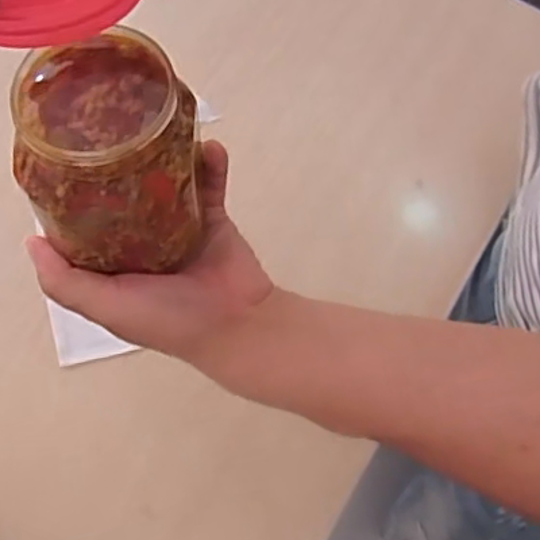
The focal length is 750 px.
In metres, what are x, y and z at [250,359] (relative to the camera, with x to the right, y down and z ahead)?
(-0.010, 0.043, 0.365)

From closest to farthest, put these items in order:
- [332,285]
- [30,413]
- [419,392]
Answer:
[419,392], [30,413], [332,285]

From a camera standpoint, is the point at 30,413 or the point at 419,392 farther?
the point at 30,413

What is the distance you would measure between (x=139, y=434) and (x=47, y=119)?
1.052ft

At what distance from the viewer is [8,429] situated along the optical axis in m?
0.549

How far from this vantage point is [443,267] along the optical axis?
0.635 m

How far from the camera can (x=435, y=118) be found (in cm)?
66.8

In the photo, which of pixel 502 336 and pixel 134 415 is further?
pixel 134 415

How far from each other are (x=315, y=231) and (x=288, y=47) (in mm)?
181

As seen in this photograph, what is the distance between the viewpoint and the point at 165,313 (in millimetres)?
359

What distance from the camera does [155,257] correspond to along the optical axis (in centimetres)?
35.6

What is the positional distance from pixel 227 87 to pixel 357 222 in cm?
16.5

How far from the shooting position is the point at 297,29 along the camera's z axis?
0.686m

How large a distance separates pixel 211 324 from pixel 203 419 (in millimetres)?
221

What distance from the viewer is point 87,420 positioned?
1.830ft

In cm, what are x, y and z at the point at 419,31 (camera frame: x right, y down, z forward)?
(13.9, -22.2, 69.5)

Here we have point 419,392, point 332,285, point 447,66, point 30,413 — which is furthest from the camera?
point 447,66

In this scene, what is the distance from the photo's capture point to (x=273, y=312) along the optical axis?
1.237 ft

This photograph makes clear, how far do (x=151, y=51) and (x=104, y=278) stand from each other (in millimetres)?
114

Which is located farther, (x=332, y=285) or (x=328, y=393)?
(x=332, y=285)

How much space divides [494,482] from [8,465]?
351 millimetres

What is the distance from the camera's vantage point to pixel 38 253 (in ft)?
1.194

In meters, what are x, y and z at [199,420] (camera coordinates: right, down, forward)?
(-0.053, 0.112, 0.568)
